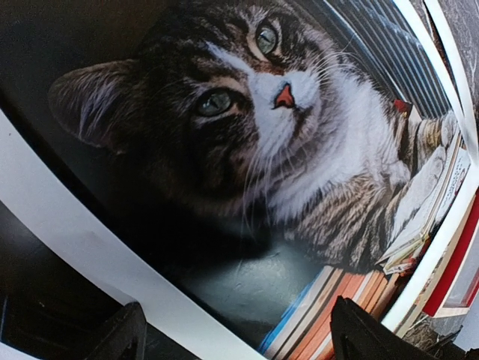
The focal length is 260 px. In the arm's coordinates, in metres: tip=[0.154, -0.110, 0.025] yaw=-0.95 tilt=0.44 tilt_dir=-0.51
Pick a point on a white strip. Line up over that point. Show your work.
White strip: pixel (32, 193)
Spot straight below the gripper: (224, 294)
Gap right in the picture ~ -0.069 m
Gap up in the picture ~ 0.055 m
Picture right, in the arm's axes = (cos(yaw), sin(yaw)) = (cos(-0.95), sin(-0.95)) = (0.582, -0.813)
Picture up, in the arm's axes = (-sin(yaw), cos(yaw)) = (0.813, 0.582)
Move = gap right * picture right + gap up * picture up = -0.069 * (0.582, -0.813) + 0.055 * (0.813, 0.582) = (0.005, 0.088) m
Target = tip + move = (0.154, -0.110) + (0.005, 0.088) = (0.159, -0.022) m
Length of the move = sqrt(0.005**2 + 0.088**2) = 0.088 m
Lined up to begin with (within 0.02 m)? 0.088 >= 0.02, so no
